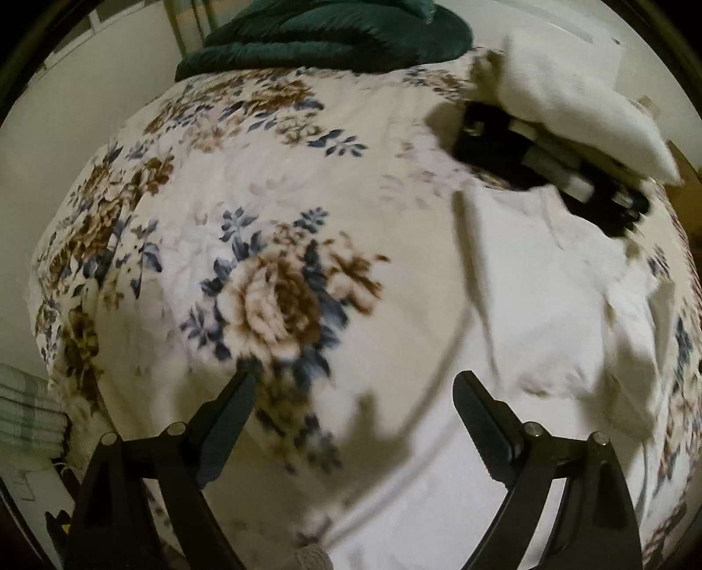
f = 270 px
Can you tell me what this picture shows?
Two dark gripper arms reach over a bed with a floral cover, where a white garment is laid out near a stack of folded fabric, with a dark green padded cover at the far end.
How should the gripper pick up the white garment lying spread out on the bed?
Pinch a loose edge of the fabric gently and lift it slowly so it doesn't bunch up or drag the bedding along.
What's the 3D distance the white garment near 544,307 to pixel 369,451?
Somewhere around 208 mm.
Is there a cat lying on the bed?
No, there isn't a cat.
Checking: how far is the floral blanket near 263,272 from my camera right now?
It's about 242 mm away.
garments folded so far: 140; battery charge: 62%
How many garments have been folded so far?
So far, 140 garments have been folded.
